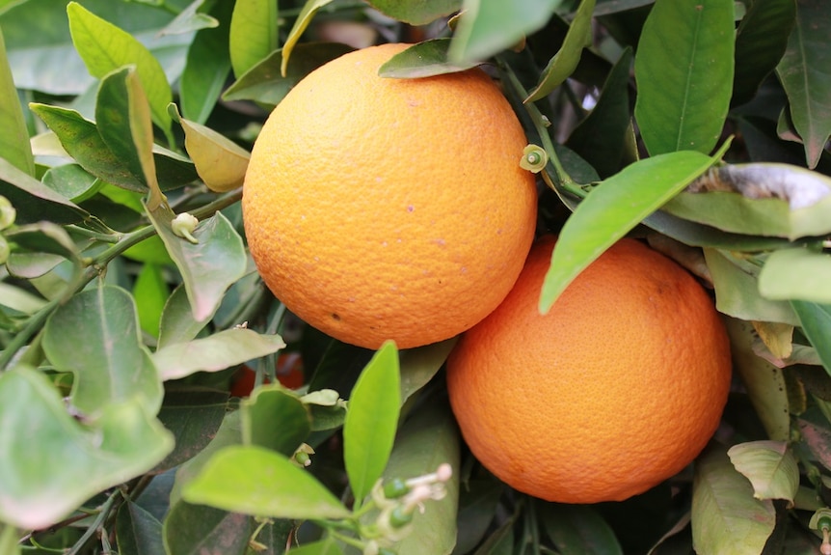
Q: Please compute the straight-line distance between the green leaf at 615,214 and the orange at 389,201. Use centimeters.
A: roughly 6.0 cm
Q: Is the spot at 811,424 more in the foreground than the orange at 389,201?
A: no
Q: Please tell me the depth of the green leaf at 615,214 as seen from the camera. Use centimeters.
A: roughly 28.6 cm
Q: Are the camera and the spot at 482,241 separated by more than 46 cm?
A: no
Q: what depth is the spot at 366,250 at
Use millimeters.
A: roughly 310 mm
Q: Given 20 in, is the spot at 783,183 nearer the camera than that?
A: yes
